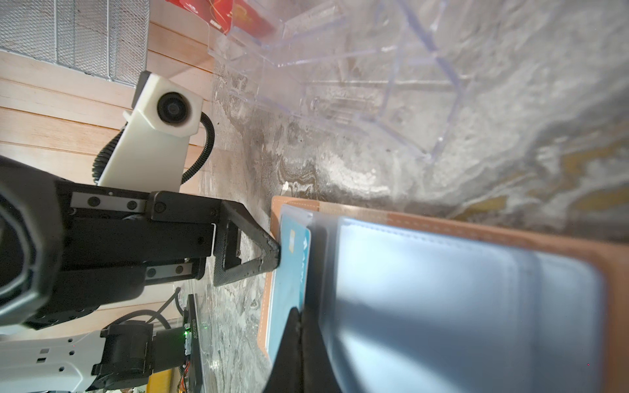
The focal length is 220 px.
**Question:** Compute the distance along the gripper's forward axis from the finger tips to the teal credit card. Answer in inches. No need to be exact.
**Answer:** about 1 in

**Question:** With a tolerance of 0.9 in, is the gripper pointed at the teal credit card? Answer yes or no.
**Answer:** yes

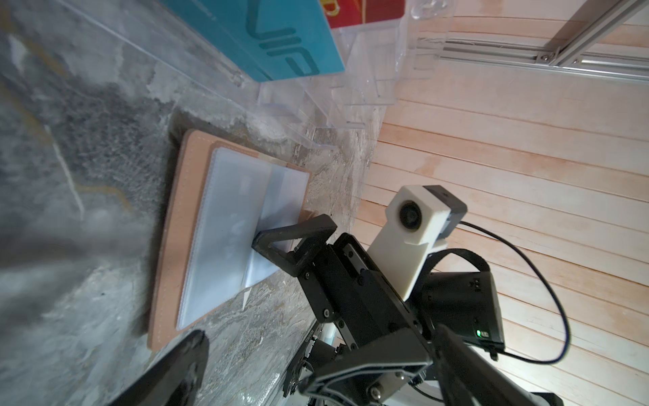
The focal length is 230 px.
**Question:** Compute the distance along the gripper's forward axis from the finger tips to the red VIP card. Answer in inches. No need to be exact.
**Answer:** about 3 in

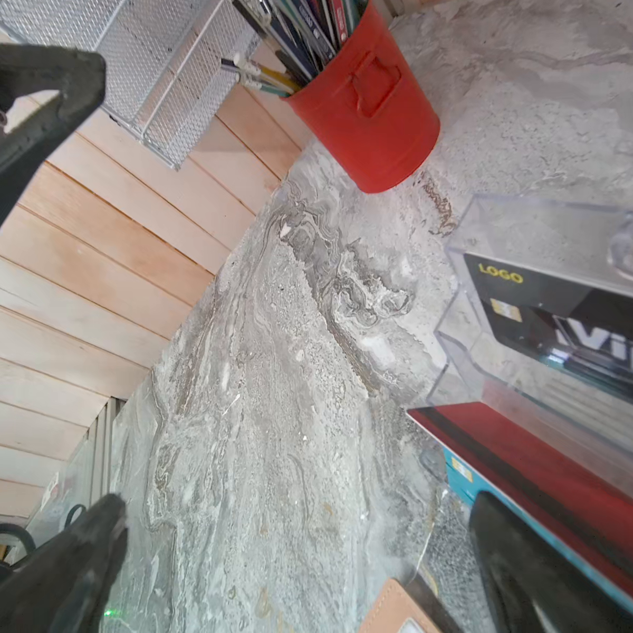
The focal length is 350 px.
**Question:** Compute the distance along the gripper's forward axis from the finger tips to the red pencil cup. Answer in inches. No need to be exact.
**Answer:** about 10 in

